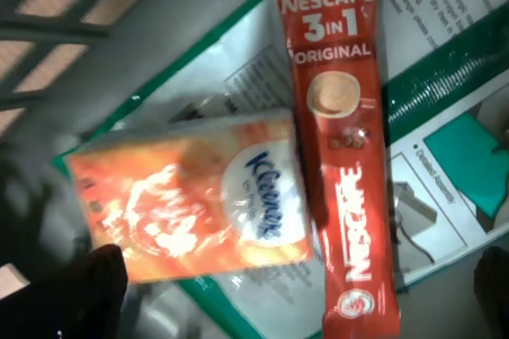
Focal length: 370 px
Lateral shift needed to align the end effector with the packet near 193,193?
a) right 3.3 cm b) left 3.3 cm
b)
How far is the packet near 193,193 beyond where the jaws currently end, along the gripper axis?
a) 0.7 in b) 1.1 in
b)
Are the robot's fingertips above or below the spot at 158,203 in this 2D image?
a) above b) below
b)
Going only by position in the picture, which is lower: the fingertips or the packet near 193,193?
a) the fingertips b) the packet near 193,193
a)
